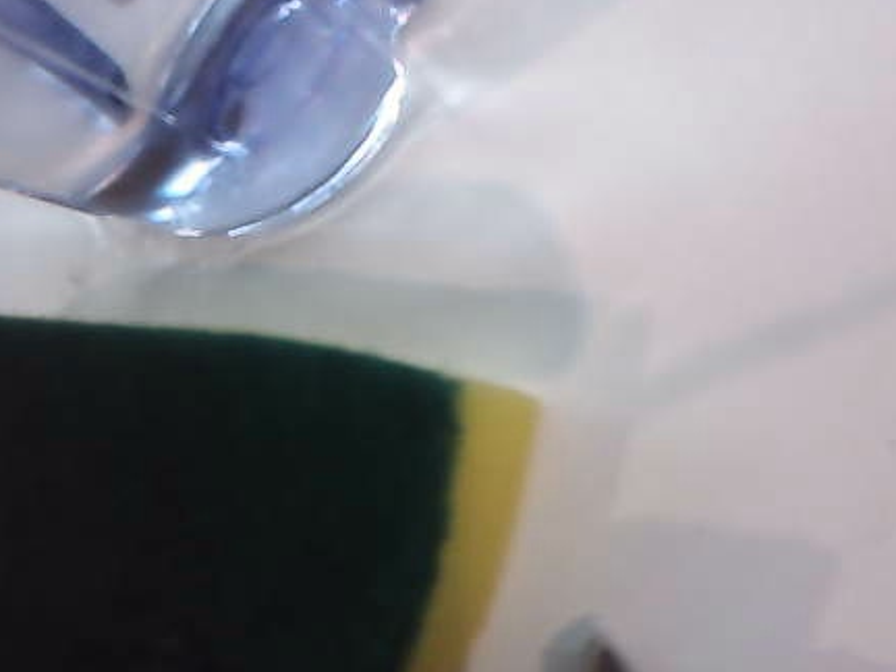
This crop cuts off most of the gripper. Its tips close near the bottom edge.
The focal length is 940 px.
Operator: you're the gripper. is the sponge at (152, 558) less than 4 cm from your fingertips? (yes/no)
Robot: yes
